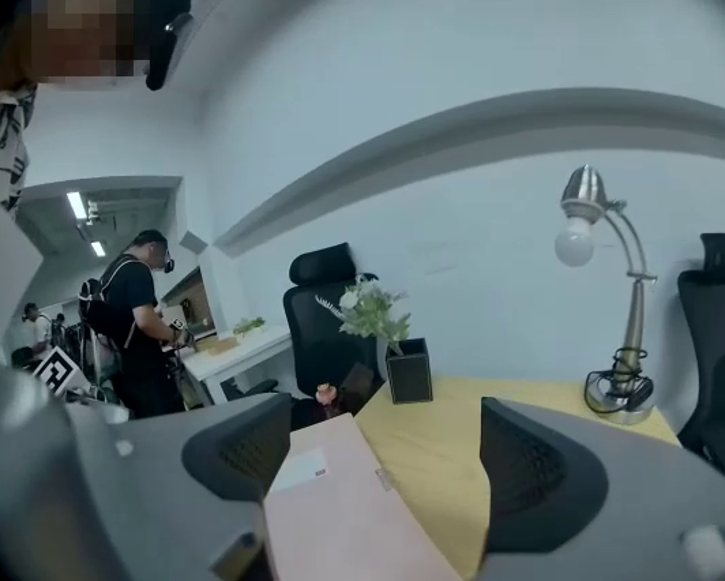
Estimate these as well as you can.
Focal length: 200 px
Tell me which of the spot at [363, 169] and the spot at [290, 386] sits nearer to the lens.
(A) the spot at [290, 386]
(B) the spot at [363, 169]
Answer:
(B) the spot at [363, 169]
depth from camera for the spot at [395, 435]
(A) 32 cm
(B) 9 cm
(C) 60 cm
(D) 17 cm
Answer:
(A) 32 cm
how much further is the spot at [241, 315] than the spot at [386, 157] from the cam
(A) 265 cm
(B) 86 cm
(C) 151 cm
(D) 49 cm
Answer:
(B) 86 cm
